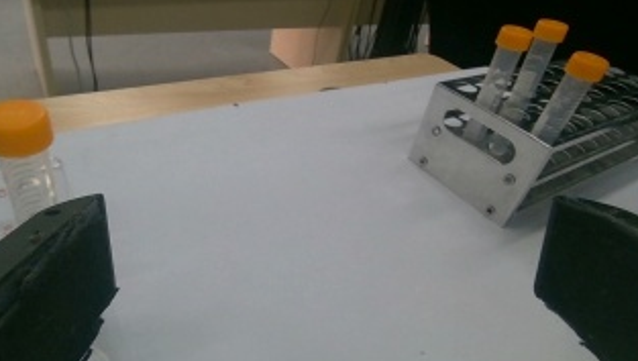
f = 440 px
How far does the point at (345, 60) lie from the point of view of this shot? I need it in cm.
It's about 192.5 cm away.
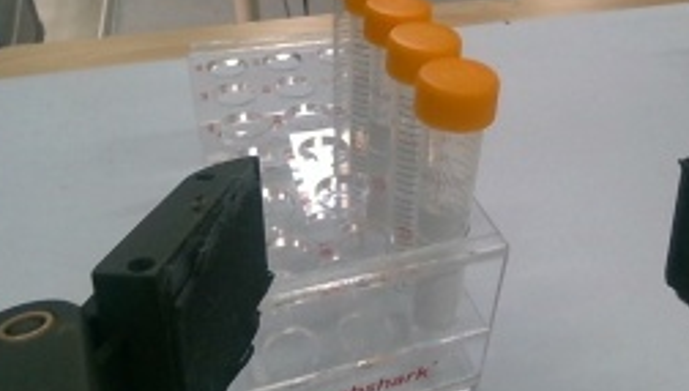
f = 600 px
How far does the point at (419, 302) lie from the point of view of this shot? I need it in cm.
It's about 18.2 cm away.
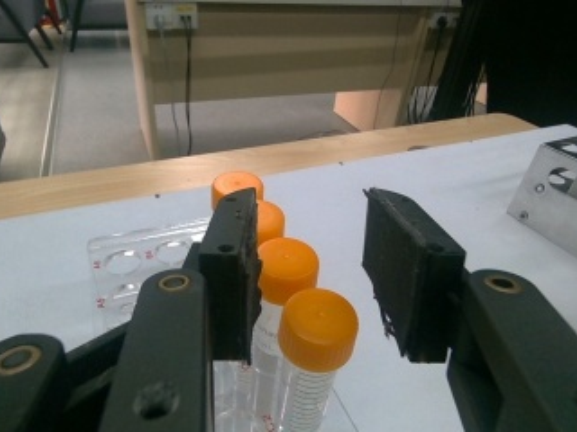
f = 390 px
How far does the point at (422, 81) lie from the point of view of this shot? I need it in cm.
It's about 180.2 cm away.
